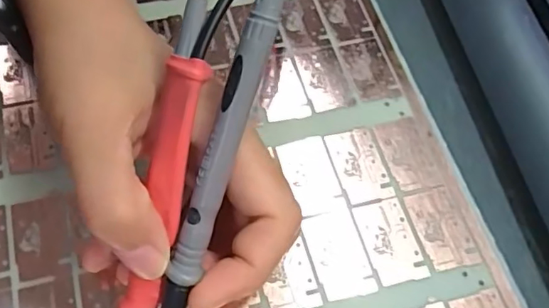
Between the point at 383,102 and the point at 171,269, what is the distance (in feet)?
0.47

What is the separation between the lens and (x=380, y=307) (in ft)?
0.72

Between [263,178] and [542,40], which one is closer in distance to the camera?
[263,178]

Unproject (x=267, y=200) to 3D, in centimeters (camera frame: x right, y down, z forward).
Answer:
(-0.3, 1.5, 17.0)

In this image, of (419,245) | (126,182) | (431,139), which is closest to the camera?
(126,182)

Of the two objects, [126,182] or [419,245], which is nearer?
[126,182]

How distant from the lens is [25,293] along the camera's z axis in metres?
0.20

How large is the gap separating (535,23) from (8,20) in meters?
0.24

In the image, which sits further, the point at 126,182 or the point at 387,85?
the point at 387,85

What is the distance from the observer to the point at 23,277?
8.12 inches

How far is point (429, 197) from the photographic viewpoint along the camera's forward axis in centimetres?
24.5

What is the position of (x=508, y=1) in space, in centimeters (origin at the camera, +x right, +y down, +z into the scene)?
(11.5, -7.6, 27.4)

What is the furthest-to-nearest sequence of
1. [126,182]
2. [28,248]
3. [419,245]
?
[419,245] > [28,248] > [126,182]

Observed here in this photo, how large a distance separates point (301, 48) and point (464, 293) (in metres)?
0.14

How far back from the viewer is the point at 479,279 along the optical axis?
9.08 inches

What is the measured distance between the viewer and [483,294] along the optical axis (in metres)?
0.23

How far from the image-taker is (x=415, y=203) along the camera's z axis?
9.55 inches

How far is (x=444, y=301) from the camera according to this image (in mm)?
225

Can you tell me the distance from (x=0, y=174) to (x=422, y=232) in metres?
0.19

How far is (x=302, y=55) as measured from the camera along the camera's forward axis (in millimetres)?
272

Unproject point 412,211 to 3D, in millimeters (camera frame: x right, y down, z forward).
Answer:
(60, 25, 241)

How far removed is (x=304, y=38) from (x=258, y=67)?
12.5 cm
